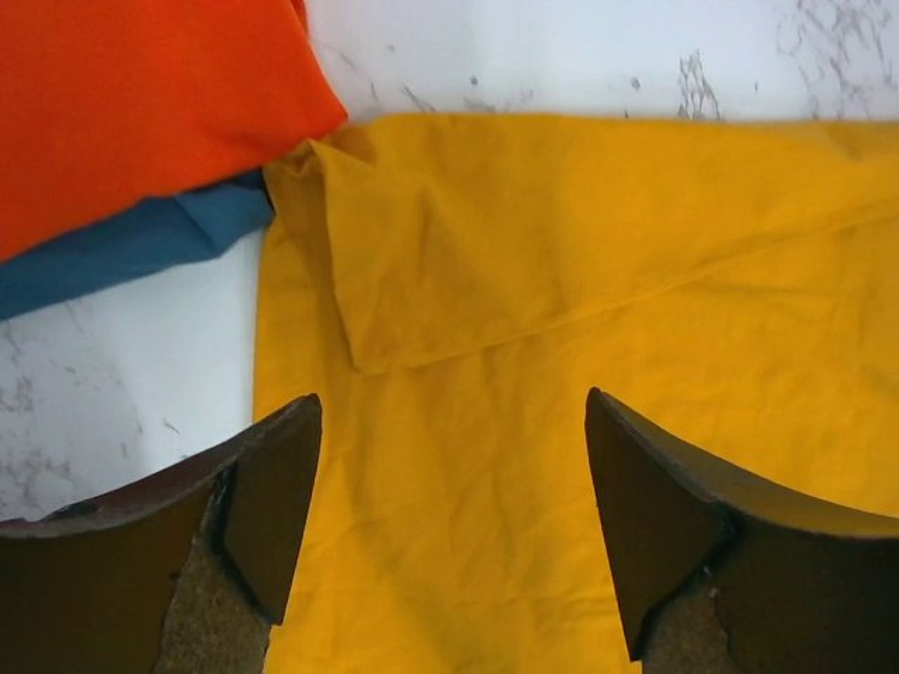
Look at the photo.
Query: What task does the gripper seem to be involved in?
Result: Handling or folding fabric
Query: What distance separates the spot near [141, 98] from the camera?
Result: 0.177 metres
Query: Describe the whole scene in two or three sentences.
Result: A large piece of yellow-orange fabric with a folded-over upper edge lies on a white surface with grey veins. Red-orange and blue fabric can be seen at the upper left. Two dark gripper fingers reach in from the bottom corners.
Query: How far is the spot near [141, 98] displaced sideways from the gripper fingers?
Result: Left 0.101 metres
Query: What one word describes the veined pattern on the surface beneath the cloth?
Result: Marble
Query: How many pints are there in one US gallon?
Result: Eight pints
